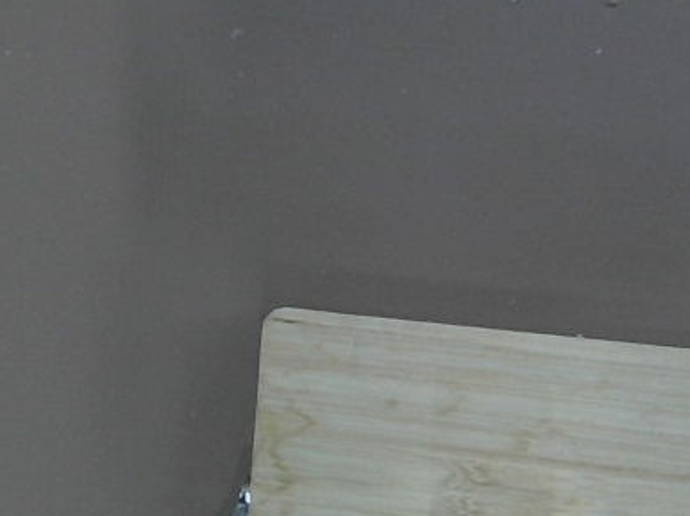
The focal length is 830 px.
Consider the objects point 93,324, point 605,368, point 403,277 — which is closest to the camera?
point 605,368

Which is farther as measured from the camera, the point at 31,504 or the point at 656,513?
the point at 31,504

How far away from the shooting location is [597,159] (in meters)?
0.270

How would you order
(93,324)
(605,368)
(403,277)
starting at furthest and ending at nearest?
(93,324) → (403,277) → (605,368)

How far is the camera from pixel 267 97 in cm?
28.7

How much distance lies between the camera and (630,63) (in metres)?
0.265

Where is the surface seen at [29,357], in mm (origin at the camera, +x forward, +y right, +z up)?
(312, -114, -36)

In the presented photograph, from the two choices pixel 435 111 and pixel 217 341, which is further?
pixel 217 341

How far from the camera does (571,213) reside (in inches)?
10.77

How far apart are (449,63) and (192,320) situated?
0.128 metres

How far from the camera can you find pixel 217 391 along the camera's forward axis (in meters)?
0.301

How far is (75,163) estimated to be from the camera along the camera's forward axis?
30.1 centimetres

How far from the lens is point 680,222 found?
268mm

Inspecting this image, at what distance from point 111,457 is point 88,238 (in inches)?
3.17

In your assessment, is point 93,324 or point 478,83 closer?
point 478,83

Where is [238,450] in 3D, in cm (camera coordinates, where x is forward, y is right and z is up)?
(30.2, -3.8, -6.9)

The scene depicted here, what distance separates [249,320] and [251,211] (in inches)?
1.52

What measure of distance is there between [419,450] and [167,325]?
0.329 ft

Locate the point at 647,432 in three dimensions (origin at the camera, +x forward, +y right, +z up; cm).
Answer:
(25.9, 9.7, -5.6)

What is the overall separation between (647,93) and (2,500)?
0.899ft

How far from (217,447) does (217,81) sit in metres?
0.130

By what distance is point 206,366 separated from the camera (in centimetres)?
30.1

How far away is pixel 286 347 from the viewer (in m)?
0.276
